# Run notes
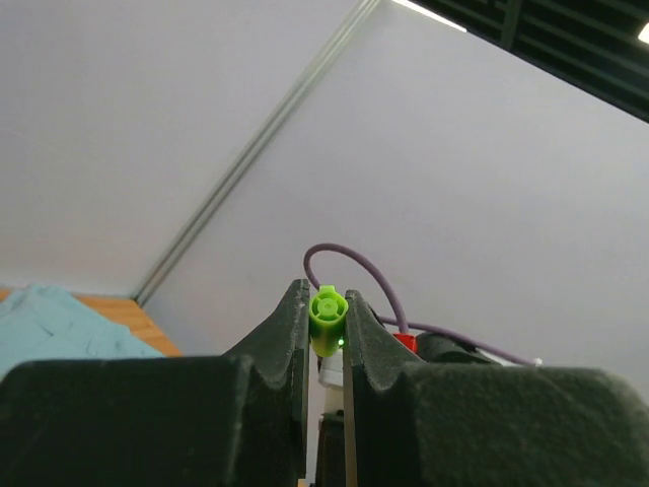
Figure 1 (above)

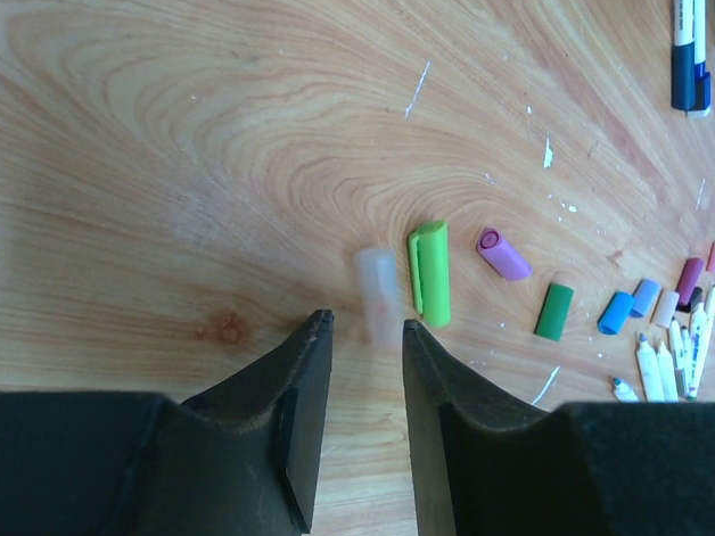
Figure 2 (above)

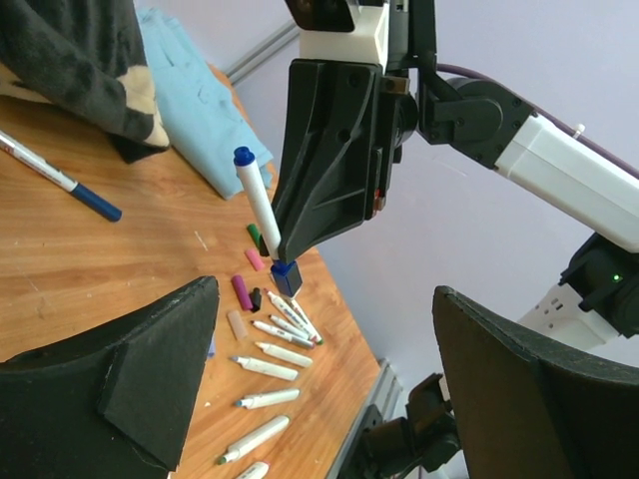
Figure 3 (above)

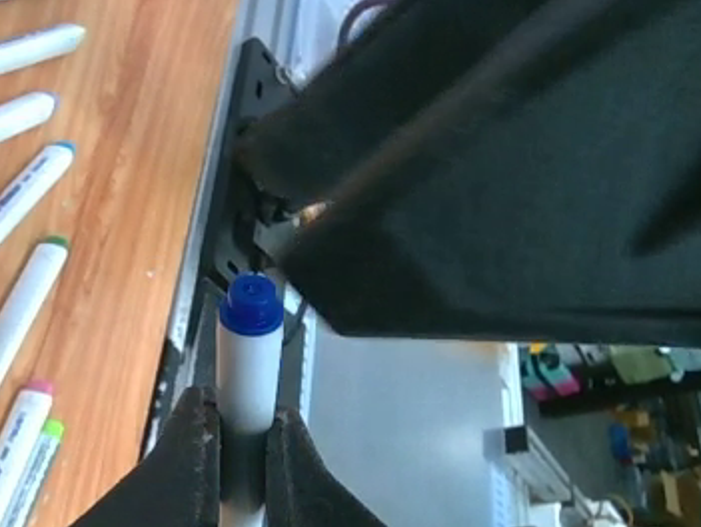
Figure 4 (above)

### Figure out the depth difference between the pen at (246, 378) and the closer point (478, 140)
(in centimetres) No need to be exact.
4 centimetres

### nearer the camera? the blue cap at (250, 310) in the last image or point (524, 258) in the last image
point (524, 258) in the last image

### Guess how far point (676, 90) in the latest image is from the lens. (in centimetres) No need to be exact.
8 centimetres

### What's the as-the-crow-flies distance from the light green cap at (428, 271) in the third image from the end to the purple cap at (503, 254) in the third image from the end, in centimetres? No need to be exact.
4 centimetres

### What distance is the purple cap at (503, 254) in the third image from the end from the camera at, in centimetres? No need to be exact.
19 centimetres

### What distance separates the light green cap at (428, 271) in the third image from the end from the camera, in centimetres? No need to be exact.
17 centimetres

